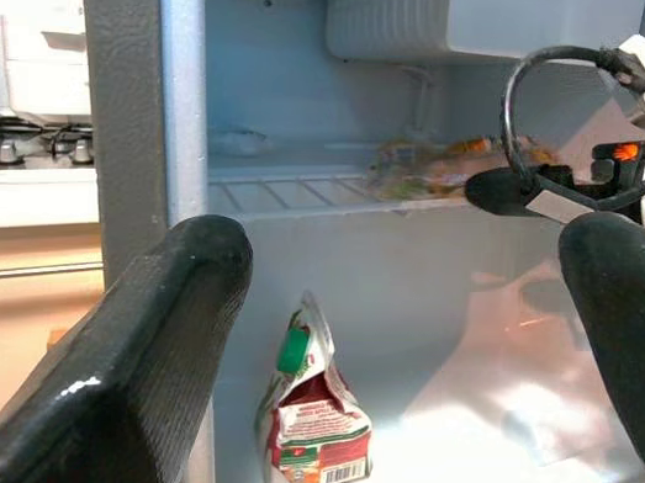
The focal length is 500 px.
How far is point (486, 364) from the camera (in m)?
0.457
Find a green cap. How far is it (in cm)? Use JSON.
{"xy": [295, 344], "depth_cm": 34.6}
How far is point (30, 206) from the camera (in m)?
0.530
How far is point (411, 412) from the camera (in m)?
0.393
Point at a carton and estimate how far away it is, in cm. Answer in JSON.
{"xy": [311, 424], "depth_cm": 32.4}
